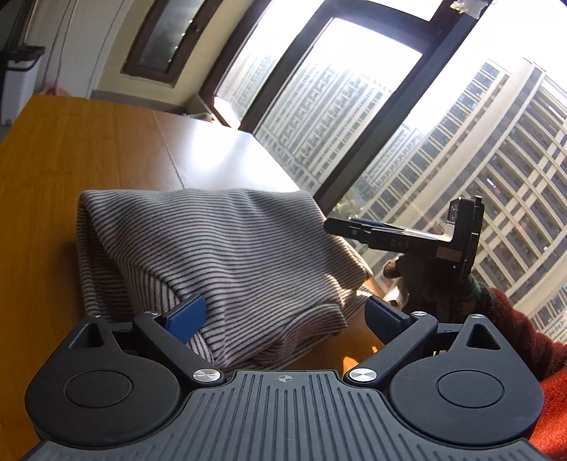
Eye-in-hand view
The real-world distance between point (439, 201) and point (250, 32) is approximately 167.3 centimetres.
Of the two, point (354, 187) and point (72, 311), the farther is point (354, 187).
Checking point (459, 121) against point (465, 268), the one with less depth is point (465, 268).
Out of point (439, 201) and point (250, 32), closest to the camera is point (439, 201).
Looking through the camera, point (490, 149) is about 66.0 centimetres away.
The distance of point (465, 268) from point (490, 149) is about 74.5 centimetres.
